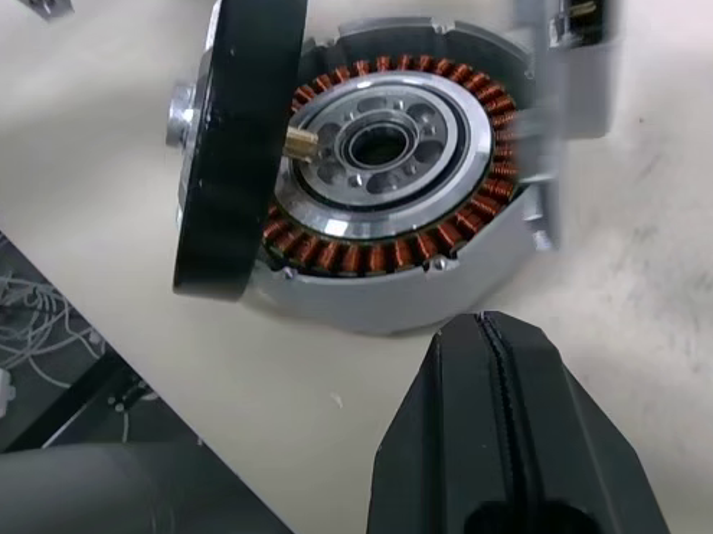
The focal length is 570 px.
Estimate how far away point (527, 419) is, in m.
0.067
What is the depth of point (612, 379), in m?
0.123
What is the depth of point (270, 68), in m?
0.104
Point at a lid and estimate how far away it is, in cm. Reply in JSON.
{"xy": [249, 82], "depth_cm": 10.3}
